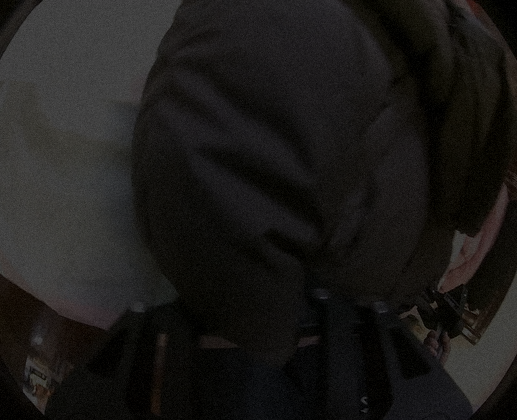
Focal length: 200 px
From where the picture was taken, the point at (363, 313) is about 71 mm away.
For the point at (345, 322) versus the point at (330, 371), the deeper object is the point at (345, 322).
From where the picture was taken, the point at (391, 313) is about 63 mm away.
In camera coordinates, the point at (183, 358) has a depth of 49 mm.
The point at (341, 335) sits 58 mm from the camera.
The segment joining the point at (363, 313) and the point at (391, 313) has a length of 13 mm.
